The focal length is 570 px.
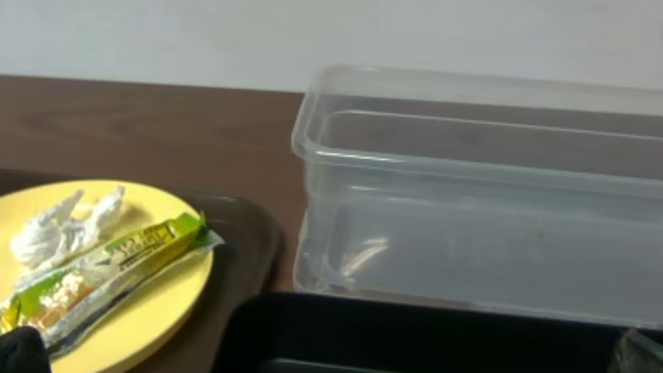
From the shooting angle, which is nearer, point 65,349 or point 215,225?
point 65,349

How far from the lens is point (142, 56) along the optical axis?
613 mm

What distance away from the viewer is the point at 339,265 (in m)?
0.364

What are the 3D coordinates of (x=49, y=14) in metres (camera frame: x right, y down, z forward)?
(-0.303, -0.185, 0.595)

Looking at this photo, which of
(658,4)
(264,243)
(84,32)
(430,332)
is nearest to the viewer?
(430,332)

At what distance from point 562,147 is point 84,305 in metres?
0.332

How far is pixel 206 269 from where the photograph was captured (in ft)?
1.125

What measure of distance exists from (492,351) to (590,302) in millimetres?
88

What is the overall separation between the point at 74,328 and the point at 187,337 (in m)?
0.060

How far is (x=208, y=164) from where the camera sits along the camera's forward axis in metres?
0.484

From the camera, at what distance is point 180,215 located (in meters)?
0.371

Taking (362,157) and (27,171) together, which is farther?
(27,171)

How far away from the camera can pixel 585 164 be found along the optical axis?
41.5 cm

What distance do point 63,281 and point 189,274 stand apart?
70mm

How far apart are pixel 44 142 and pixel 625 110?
0.477 meters

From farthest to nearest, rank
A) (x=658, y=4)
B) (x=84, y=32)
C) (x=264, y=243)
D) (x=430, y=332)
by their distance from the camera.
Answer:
1. (x=84, y=32)
2. (x=658, y=4)
3. (x=264, y=243)
4. (x=430, y=332)

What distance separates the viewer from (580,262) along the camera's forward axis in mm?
355

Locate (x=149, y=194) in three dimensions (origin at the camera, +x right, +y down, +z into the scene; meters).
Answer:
(-0.130, 0.006, 0.401)

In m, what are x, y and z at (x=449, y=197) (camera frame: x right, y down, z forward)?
(0.066, 0.006, 0.320)

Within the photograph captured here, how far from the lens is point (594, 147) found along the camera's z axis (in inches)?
16.05

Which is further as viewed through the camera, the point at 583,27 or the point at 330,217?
the point at 583,27

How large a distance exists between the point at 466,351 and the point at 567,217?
10.4 centimetres

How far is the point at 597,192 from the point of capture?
30.8 cm
